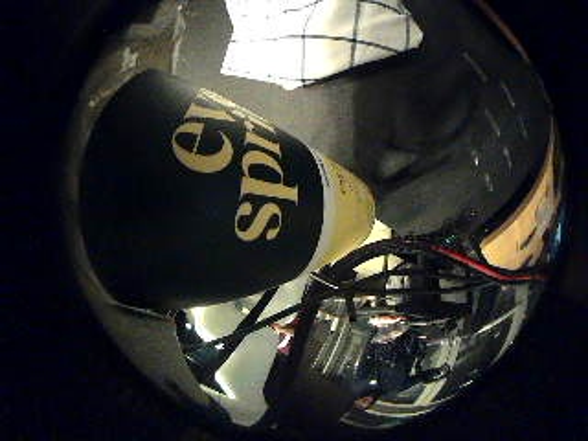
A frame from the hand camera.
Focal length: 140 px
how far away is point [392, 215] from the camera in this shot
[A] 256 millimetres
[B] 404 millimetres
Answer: [A]
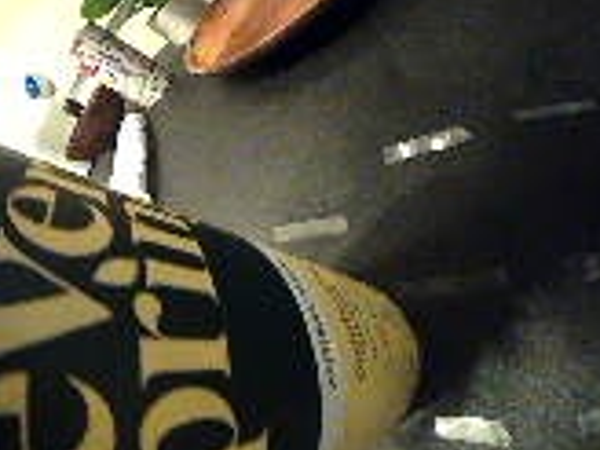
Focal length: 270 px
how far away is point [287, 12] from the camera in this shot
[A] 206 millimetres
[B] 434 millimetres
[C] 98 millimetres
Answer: [A]
